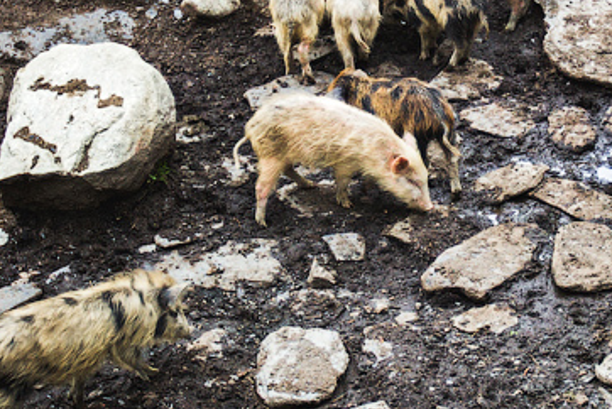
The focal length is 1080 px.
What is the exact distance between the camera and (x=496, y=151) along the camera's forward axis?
5.75 metres

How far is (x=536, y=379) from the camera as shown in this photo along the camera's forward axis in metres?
4.43

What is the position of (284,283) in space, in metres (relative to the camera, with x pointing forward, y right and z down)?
(5.09, -0.09, 0.36)

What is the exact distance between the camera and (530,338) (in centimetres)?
462

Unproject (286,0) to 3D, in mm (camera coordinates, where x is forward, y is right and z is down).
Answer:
(6091, -110, -1149)

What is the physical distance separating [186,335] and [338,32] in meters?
2.20

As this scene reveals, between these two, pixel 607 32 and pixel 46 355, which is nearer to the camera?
pixel 46 355

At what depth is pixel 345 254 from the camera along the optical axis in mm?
5183

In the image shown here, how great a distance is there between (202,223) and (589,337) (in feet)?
6.50

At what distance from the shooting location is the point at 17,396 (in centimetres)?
433

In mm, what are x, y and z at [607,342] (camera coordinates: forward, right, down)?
(4541, 1279, 589)

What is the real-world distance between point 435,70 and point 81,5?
7.28 feet

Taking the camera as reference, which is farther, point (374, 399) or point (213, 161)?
point (213, 161)

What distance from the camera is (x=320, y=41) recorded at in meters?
6.50

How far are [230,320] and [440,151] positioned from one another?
1500 millimetres

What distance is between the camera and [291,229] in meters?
5.41

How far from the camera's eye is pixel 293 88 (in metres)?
6.21

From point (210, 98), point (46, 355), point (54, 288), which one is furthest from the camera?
point (210, 98)

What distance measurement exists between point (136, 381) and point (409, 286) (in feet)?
4.10

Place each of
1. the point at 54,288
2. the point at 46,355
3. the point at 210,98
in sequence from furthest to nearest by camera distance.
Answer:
the point at 210,98 > the point at 54,288 > the point at 46,355

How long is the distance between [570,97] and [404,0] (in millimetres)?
1133

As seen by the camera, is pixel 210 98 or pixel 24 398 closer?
pixel 24 398

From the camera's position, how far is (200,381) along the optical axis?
4.66m
